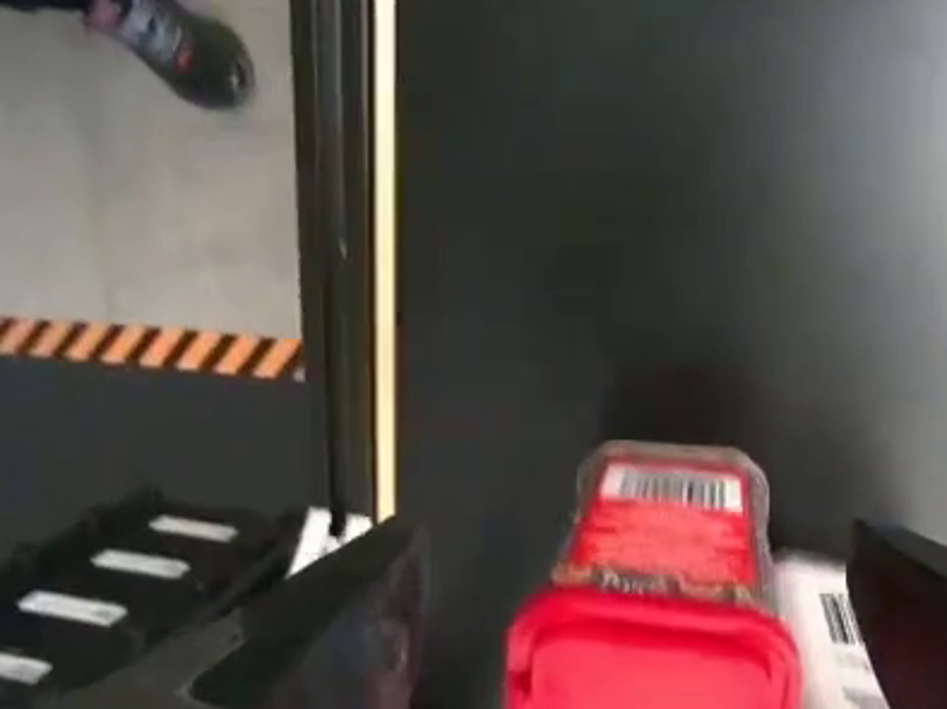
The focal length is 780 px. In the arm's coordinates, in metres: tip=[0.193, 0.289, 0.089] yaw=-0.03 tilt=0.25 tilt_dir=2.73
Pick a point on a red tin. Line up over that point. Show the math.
Red tin: pixel (652, 647)
Going straight down, the gripper lands at: (692, 393)
Offset right in the image ~ 0.001 m
Offset up in the image ~ -0.023 m
Image right, in the arm's axes = (cos(yaw), sin(yaw)) = (cos(-0.03), sin(-0.03)) = (1.000, -0.030)
Image up, in the arm's axes = (-sin(yaw), cos(yaw)) = (0.030, 1.000)
Move = offset right * image right + offset up * image up = 0.001 * (1.000, -0.030) + (-0.023) * (0.030, 1.000) = (0.000, -0.023) m
New position = tip + move = (0.193, 0.289) + (0.000, -0.023) = (0.193, 0.266) m
Distance to move = sqrt(0.000**2 + (-0.023)**2) = 0.023 m
Lined up before moving (within 0.02 m)? 0.023 >= 0.02, so no
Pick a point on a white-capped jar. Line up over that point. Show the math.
White-capped jar: pixel (835, 678)
Going straight down, the gripper lands at: (692, 393)
Offset right in the image ~ 0.036 m
Offset up in the image ~ -0.050 m
Image right, in the arm's axes = (cos(yaw), sin(yaw)) = (cos(-0.03), sin(-0.03)) = (1.000, -0.030)
Image up, in the arm's axes = (-sin(yaw), cos(yaw)) = (0.030, 1.000)
Move = offset right * image right + offset up * image up = 0.036 * (1.000, -0.030) + (-0.050) * (0.030, 1.000) = (0.034, -0.051) m
New position = tip + move = (0.193, 0.289) + (0.034, -0.051) = (0.227, 0.238) m
Distance to move = sqrt(0.034**2 + (-0.051)**2) = 0.061 m
Lined up before moving (within 0.02 m)? 0.061 >= 0.02, so no
